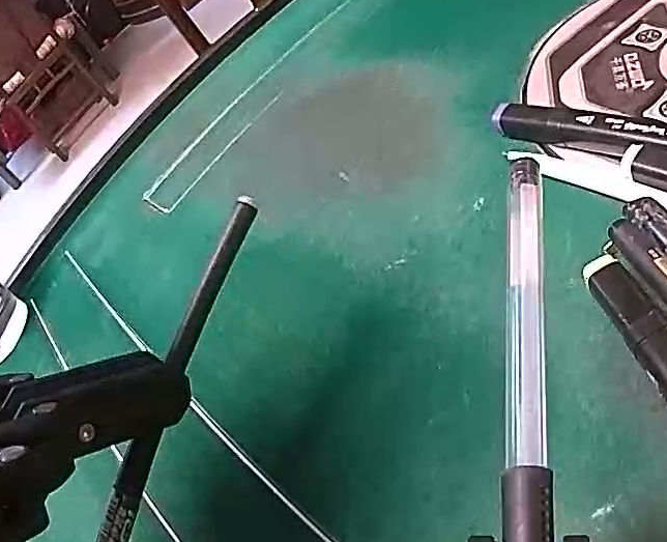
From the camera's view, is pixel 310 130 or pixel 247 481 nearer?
pixel 247 481

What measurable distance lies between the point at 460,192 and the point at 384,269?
1.85 inches

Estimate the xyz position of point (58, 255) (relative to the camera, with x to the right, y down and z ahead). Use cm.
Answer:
(-21.9, -2.0, 47.1)

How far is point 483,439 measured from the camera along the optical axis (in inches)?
7.62

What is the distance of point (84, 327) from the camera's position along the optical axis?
0.379 meters

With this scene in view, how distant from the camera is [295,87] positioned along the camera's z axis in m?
0.416

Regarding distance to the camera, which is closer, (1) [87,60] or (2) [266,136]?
(2) [266,136]

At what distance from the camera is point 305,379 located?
251 mm

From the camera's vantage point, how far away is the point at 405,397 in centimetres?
22.0

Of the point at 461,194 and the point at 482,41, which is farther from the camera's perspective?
the point at 482,41

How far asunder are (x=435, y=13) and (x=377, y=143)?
127 millimetres

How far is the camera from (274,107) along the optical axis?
0.412 meters

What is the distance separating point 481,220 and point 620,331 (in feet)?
0.284

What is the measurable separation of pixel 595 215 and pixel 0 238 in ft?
11.231

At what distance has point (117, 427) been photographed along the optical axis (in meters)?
0.171

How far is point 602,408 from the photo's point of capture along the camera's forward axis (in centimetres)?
17.8

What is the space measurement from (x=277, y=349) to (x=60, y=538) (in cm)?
15.3

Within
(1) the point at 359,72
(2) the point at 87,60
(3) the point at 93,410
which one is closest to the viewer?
(3) the point at 93,410

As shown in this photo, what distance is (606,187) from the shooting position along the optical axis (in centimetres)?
22.5

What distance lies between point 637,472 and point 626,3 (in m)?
0.262

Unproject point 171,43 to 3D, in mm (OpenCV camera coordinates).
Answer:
(-956, -1257, 3315)

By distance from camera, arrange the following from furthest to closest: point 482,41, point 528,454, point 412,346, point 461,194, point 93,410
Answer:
point 482,41
point 461,194
point 412,346
point 93,410
point 528,454

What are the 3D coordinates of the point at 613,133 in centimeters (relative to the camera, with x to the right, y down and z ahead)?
(10.5, -5.7, 22.7)
